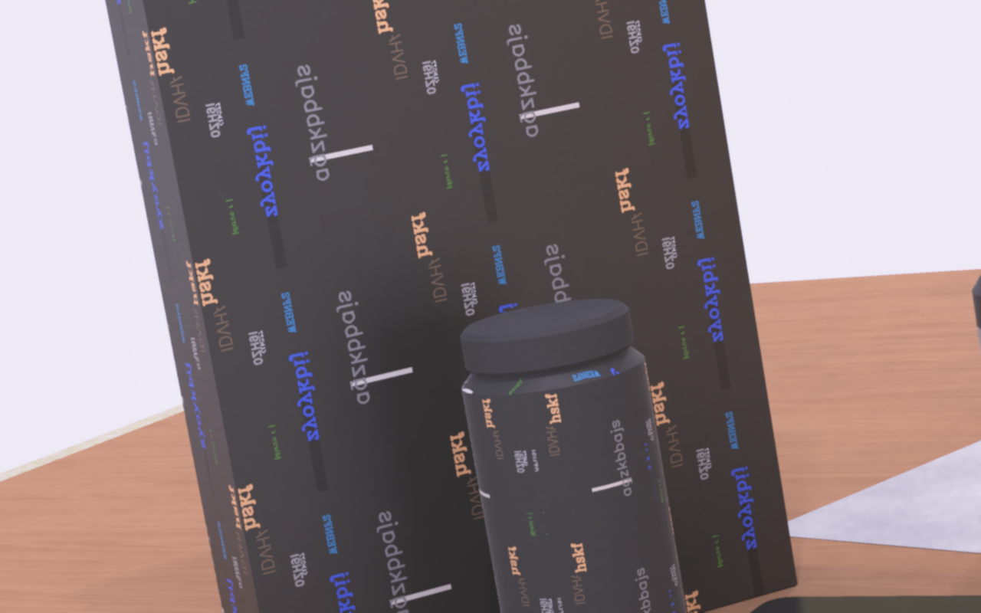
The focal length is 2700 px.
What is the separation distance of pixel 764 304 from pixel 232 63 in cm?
82.3

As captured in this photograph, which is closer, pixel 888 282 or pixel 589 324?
pixel 589 324

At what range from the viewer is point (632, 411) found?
0.927 meters

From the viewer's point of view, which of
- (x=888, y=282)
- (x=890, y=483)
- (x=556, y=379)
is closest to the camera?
(x=556, y=379)

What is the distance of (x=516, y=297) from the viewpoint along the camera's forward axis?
1018 millimetres

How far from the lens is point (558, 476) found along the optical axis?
3.017 ft

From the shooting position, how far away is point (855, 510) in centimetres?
117.4

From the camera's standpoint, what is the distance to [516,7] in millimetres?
1009

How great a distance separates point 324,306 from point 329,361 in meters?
0.020

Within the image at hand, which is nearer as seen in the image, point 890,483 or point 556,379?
point 556,379

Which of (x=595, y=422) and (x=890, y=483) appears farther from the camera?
(x=890, y=483)

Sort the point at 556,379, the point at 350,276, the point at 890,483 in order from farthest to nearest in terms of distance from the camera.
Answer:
the point at 890,483 → the point at 350,276 → the point at 556,379

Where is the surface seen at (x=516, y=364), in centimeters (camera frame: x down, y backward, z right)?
(2.0, -91.8, 0.9)

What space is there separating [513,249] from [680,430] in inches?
3.97

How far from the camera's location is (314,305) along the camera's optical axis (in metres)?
0.988

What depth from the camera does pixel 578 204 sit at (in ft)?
3.361

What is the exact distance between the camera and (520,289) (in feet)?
3.341

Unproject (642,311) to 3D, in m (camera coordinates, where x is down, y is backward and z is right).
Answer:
(0.002, -1.038, 0.059)

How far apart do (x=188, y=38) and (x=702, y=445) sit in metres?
0.258

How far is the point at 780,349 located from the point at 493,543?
661mm

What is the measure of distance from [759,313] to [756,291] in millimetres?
89

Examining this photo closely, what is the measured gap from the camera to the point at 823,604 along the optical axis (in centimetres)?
101.2

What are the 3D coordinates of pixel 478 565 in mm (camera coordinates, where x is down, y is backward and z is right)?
(98, -1021, -4)
